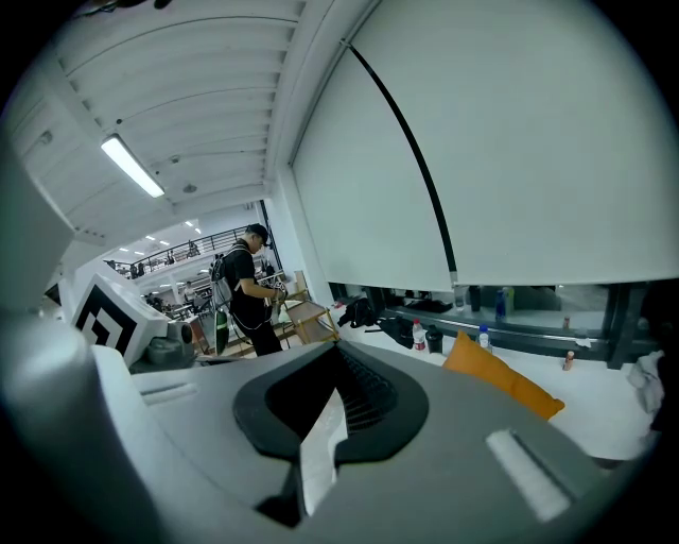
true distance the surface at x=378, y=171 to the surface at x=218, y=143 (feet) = 7
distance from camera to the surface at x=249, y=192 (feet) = 9
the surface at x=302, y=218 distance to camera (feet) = 7
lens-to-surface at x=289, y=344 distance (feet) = 7
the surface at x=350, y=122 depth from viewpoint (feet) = 3
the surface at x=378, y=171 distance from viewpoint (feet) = 3
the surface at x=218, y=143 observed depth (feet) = 5
